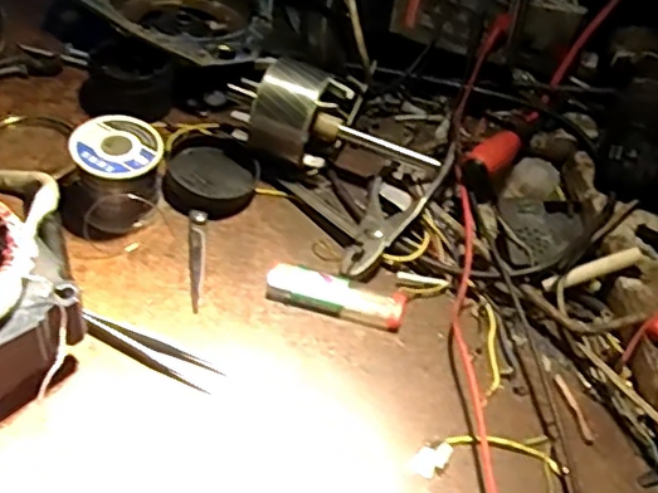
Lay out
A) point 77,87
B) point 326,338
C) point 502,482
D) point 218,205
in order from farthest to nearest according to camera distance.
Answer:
point 77,87
point 218,205
point 326,338
point 502,482

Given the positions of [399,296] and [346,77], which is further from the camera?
[346,77]

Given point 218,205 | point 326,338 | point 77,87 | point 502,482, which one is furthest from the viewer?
point 77,87

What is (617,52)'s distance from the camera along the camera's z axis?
59.8 centimetres

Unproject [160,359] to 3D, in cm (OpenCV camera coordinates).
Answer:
(-9.2, 6.2, 40.1)

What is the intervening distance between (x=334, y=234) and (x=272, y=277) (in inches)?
2.21

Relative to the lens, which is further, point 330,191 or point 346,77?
point 346,77

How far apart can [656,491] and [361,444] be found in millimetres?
164

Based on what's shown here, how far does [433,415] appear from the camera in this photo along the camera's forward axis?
1.329 feet

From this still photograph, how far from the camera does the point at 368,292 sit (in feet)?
1.486

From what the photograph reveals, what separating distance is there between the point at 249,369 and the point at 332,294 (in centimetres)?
7.1

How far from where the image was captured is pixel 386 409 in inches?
15.88

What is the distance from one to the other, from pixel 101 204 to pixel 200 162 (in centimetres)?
8.9

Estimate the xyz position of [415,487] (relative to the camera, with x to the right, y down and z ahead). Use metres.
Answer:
(0.045, 0.126, 0.381)

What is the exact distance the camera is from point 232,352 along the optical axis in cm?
41.8

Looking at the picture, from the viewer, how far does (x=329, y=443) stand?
1.302ft

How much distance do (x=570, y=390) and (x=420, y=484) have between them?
114mm

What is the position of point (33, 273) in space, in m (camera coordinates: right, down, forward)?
(-0.140, 0.013, 0.350)

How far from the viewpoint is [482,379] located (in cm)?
42.9

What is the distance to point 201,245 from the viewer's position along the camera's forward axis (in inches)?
18.10

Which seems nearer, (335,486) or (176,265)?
(335,486)

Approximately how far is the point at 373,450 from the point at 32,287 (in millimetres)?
192

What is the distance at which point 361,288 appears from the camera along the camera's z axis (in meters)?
0.453
